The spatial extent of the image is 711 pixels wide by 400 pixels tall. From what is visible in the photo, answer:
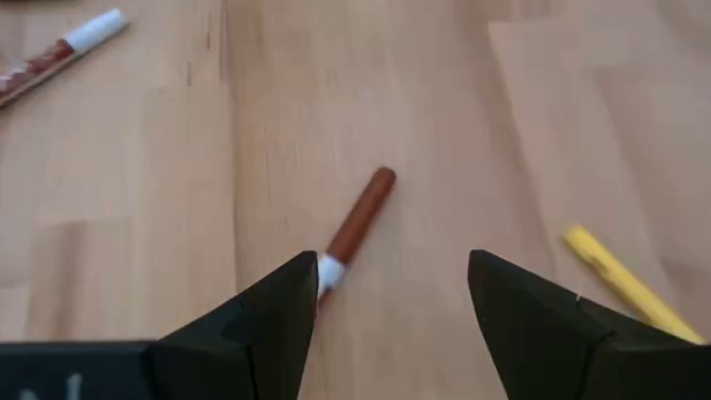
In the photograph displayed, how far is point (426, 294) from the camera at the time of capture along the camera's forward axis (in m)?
0.158

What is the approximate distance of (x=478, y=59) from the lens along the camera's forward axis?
191 millimetres

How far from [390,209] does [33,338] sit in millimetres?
163

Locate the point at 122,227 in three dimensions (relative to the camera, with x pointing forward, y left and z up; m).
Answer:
(0.173, 0.107, -0.013)

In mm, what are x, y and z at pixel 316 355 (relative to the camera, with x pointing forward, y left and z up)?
(153, 16, -64)

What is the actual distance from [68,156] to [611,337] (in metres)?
0.226

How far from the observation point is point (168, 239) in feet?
0.558

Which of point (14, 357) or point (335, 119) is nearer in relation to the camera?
point (14, 357)

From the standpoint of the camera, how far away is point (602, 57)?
189 millimetres

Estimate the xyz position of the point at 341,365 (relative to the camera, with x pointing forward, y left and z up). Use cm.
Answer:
(15.2, 0.6, -6.8)

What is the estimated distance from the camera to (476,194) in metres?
0.170

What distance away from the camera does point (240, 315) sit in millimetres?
67

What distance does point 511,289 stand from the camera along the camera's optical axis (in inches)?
3.20

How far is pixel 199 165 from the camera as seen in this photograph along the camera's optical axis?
0.591 feet

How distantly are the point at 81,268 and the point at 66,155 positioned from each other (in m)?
0.058

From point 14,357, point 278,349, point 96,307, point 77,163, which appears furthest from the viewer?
point 77,163

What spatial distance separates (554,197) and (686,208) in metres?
0.059

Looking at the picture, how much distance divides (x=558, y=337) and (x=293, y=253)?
11.9 centimetres

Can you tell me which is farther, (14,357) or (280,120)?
(280,120)

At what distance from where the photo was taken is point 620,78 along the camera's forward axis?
0.185m

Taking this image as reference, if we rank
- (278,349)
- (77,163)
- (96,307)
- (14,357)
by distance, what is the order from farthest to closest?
1. (77,163)
2. (96,307)
3. (278,349)
4. (14,357)

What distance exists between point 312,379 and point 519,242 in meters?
0.106

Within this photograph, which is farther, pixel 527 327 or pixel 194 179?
pixel 194 179
